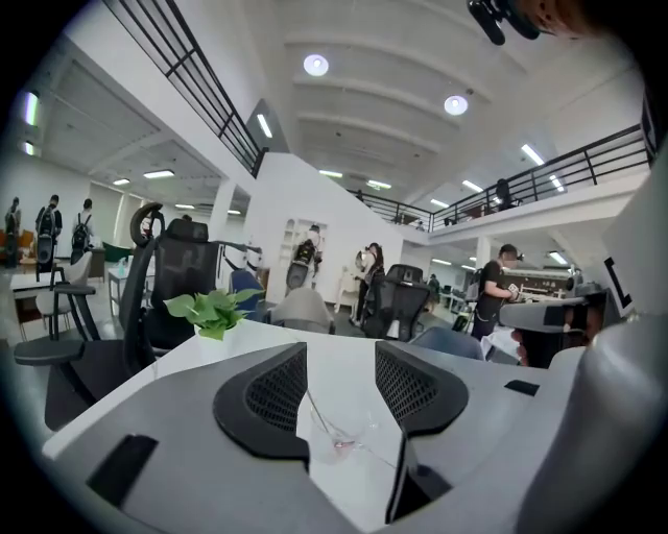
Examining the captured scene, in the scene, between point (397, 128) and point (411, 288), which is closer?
point (411, 288)

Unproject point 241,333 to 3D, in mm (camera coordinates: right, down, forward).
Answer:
(-325, 229, 465)

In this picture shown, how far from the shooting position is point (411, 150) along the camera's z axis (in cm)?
503.7

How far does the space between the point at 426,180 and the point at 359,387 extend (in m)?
8.13

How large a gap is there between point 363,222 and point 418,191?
5.18 m

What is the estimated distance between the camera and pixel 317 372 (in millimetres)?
376

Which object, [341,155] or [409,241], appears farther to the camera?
[341,155]

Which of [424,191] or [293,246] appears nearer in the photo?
[293,246]

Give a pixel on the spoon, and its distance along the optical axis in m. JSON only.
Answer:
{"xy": [311, 405], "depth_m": 0.265}

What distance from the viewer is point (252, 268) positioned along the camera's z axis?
2897 mm

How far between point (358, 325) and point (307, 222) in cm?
241.9

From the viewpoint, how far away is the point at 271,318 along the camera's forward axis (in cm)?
107.8

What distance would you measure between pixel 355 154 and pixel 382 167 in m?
1.37

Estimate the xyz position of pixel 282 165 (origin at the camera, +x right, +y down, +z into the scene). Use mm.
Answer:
(-1402, -2581, 3514)

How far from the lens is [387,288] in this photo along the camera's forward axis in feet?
4.31

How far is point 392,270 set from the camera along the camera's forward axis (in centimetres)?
134.1

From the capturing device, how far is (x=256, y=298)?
1.47 meters

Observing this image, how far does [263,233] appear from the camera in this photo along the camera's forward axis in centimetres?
336.3
